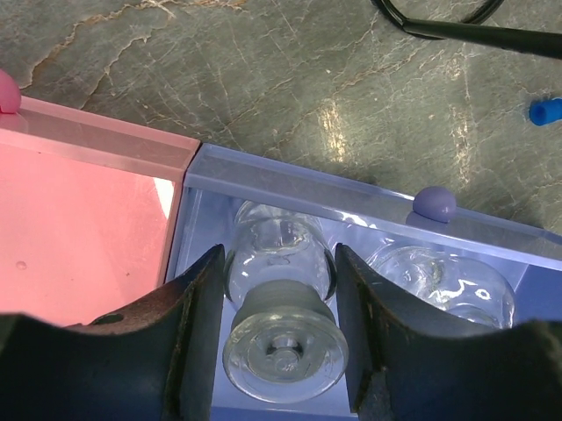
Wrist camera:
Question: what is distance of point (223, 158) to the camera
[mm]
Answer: That's 152 mm.

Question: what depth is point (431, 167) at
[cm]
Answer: Close to 19.6 cm.

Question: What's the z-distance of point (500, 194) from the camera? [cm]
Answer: 20.9 cm.

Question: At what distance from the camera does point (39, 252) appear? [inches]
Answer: About 6.8 in.

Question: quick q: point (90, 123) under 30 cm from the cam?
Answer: Yes.

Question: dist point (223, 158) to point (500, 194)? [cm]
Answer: It's about 17.0 cm.

